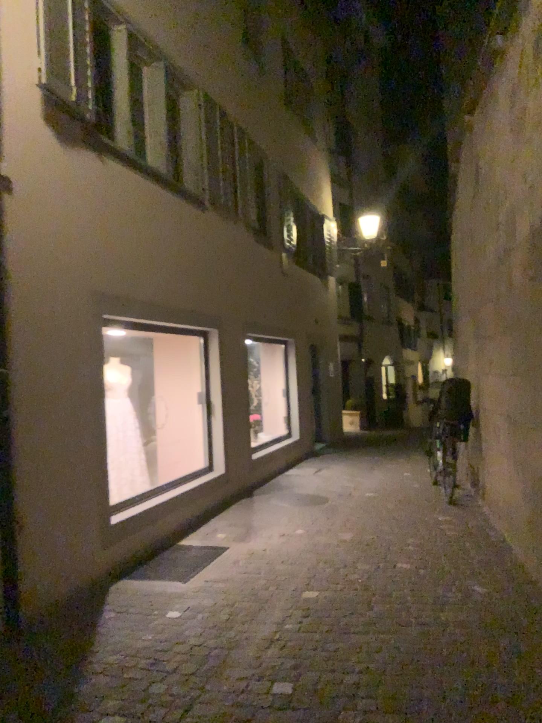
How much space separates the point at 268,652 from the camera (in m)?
3.28

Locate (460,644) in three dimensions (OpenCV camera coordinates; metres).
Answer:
(1.00, 1.52, 3.18)

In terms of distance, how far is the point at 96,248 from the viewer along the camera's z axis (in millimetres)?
4828

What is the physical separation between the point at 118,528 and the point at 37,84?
3.39m

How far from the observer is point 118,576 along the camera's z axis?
462cm

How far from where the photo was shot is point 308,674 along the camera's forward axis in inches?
119

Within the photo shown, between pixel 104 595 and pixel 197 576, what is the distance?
686mm

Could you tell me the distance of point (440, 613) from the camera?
11.7 ft

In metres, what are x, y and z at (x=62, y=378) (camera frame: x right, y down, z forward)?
(-1.51, 0.18, 4.40)

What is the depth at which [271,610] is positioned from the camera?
3.83 m

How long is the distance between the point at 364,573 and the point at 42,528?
89.0 inches

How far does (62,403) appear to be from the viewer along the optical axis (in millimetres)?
4387

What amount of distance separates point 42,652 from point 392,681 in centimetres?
193

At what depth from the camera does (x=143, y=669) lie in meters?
3.18

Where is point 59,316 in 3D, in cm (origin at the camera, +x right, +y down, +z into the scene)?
(-153, -27, 440)

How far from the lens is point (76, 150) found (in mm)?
4688
